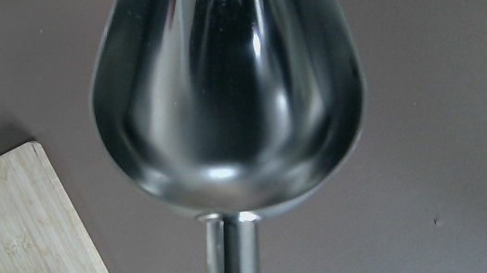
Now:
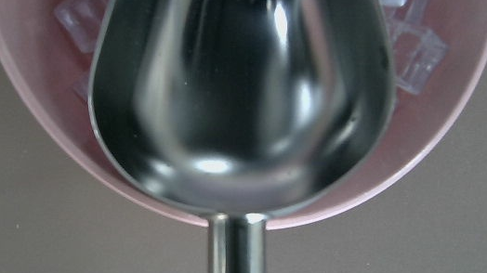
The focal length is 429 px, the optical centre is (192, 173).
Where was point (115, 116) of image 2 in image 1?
moved
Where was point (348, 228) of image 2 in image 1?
out of view
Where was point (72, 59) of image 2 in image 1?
out of view
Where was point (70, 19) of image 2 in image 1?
out of view
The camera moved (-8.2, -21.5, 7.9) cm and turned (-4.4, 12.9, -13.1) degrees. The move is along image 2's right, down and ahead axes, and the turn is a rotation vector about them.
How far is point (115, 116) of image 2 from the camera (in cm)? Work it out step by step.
In image 1: it moved, so can't triangulate
Depth by eye ≈ 15.2 cm
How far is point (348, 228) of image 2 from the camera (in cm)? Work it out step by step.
In image 1: out of view, so can't triangulate
Depth by eye ≈ 27.5 cm
